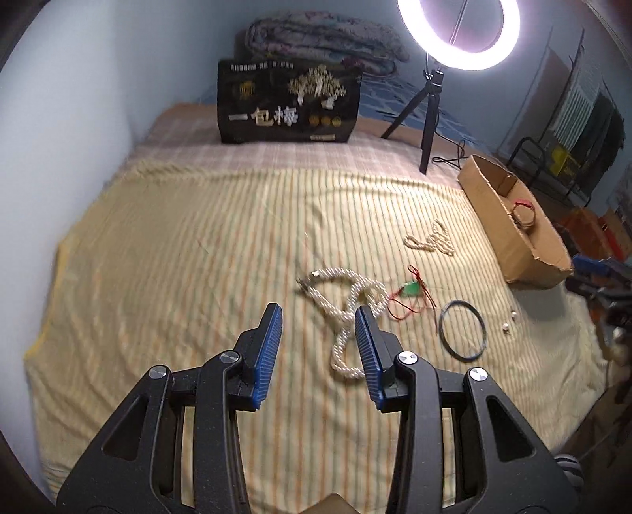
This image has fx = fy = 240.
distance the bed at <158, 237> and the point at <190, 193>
As the crow flies, the bed at <158, 237> to the point at <190, 193> is 0.075m.
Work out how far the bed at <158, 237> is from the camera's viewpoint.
The distance from the camera to the bed at <158, 237> is 0.223m.
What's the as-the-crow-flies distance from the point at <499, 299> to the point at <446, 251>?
The estimated distance from the point at <446, 251> to the point at <499, 299> is 0.103m.
